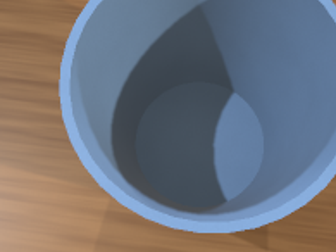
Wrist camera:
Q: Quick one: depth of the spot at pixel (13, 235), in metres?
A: Roughly 0.221 m
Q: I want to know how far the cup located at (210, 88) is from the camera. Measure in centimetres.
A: Roughly 23.3 cm
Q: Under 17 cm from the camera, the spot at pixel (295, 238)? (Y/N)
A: N
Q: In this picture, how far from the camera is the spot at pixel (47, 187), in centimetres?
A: Roughly 22.6 cm
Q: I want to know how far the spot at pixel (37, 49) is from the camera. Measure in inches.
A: Roughly 9.6 in
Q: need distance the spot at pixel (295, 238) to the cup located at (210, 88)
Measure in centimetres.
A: Roughly 7.5 cm
